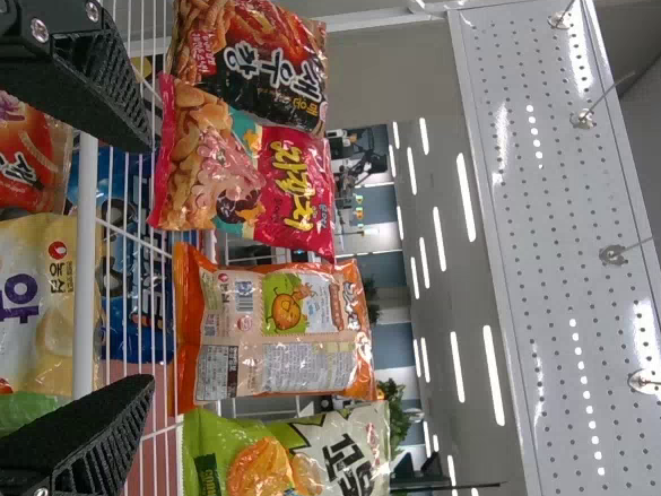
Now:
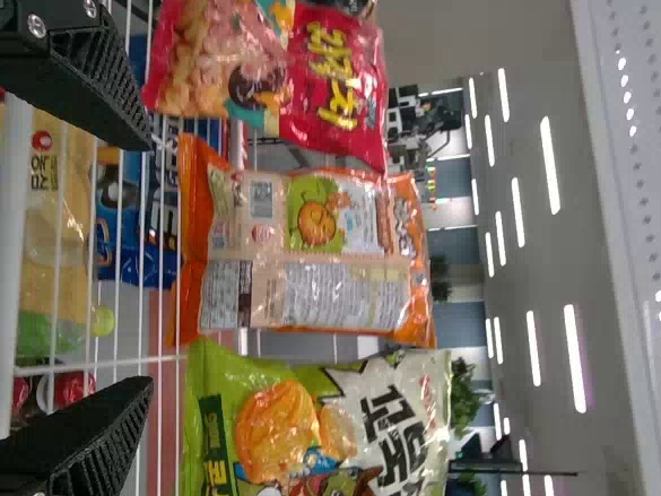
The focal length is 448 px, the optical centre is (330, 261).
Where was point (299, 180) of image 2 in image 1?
[272, 277]
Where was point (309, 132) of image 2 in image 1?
[276, 235]
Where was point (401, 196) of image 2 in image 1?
[348, 281]
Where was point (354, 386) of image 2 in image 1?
[317, 437]
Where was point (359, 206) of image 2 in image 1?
[317, 294]
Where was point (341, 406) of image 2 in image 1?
[308, 454]
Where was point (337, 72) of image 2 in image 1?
[297, 186]
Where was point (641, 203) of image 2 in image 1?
[520, 289]
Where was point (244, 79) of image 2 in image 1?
[228, 200]
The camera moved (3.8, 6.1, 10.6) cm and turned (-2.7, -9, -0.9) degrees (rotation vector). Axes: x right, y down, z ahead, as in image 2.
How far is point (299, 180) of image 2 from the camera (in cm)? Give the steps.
Same point in image 1: (272, 277)
Lens distortion: small
Corrected for the turn = (272, 277) rotated by (2.7, 9, 0.9) degrees = (343, 255)
Disparity in y = 255 - 180 = 75 px
Pixels from centre = 255 - 261 = -6 px
Depth = (focal length * move down - pixels from centre * move ahead) / disparity = (448 * 6.1 - (-6) * 10.6) / 75 = (2732.8 - (-63.6)) / 75 = 2796.4 / 75 = 37.3 cm
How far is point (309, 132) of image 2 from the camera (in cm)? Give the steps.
Same point in image 1: (276, 235)
Lens distortion: small
Corrected for the turn = (276, 235) rotated by (2.7, 9, 0.9) degrees = (347, 214)
Disparity in y = 214 - 132 = 82 px
Pixels from centre = 214 - 261 = -47 px
Depth = (focal length * move down - pixels from centre * move ahead) / disparity = (448 * 6.1 - (-47) * 10.6) / 82 = (2732.8 - (-498.2)) / 82 = 3231 / 82 = 39.4 cm
